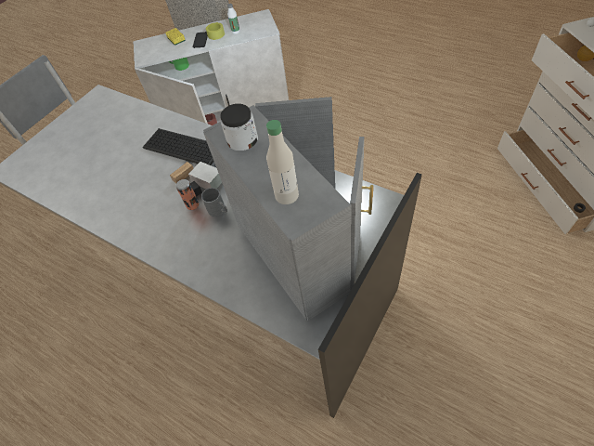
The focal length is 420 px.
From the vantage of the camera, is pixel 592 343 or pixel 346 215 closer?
pixel 346 215

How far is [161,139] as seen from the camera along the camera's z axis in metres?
1.926

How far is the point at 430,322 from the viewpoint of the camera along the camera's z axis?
2.124m

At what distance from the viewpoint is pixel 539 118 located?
2424 mm

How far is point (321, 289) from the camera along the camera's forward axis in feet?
4.125

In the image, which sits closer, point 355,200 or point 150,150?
point 355,200

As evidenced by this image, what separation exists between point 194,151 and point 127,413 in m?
1.286

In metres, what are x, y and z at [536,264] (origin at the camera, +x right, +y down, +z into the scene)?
(1.283, 0.221, 2.249)

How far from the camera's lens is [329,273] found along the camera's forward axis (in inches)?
47.72

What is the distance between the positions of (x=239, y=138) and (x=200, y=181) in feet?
2.123

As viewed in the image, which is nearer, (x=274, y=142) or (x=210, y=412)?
(x=274, y=142)

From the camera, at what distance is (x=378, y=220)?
1567 mm

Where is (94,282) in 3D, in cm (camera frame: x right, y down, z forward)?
(-118.8, 34.5, 246.4)

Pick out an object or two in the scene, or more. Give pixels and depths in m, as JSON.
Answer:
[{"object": "block", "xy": [182, 172], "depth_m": 1.761}, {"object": "bottle", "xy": [281, 165], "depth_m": 0.928}, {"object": "jar", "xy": [238, 126], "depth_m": 1.095}, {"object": "box", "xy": [205, 176], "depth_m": 1.706}]

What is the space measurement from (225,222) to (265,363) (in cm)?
84.4

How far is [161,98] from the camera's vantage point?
2.508 m

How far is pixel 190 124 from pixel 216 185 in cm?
44.4

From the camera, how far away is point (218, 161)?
49.42 inches
